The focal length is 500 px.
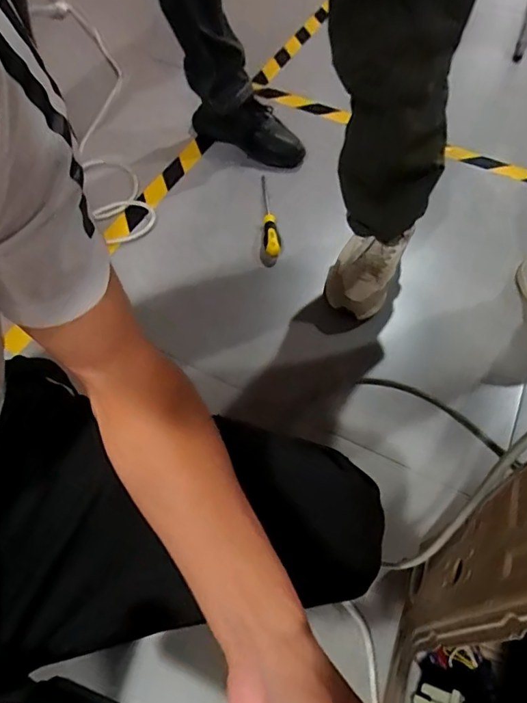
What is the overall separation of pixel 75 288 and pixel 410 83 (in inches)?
19.51

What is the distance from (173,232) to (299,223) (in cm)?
25.6

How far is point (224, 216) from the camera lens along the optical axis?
1.008 m

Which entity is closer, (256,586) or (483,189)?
(256,586)

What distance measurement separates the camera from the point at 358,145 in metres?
0.702

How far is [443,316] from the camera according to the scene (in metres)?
0.912

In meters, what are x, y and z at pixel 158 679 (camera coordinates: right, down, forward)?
(-0.127, 0.397, 0.606)

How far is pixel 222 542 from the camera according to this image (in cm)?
29.8

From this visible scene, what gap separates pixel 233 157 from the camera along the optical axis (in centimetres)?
111.3

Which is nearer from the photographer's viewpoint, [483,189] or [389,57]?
[389,57]

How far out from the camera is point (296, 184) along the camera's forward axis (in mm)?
1068

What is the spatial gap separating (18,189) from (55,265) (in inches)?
1.88

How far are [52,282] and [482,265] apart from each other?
87.9 cm

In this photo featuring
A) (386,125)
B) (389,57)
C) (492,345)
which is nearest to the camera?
(389,57)

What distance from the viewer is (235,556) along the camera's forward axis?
0.292 meters

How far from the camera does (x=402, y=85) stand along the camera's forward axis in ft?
1.911

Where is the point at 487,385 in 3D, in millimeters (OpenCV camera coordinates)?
(373, 56, 834)

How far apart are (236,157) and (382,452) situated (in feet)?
2.382

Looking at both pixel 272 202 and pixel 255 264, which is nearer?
pixel 255 264

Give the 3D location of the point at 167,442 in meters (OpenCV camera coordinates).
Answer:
(-0.063, 0.059, 0.325)

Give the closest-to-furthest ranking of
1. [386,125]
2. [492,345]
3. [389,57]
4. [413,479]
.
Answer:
[389,57]
[386,125]
[413,479]
[492,345]

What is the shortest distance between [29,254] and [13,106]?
7.1 centimetres

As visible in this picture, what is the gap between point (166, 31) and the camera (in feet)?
3.723
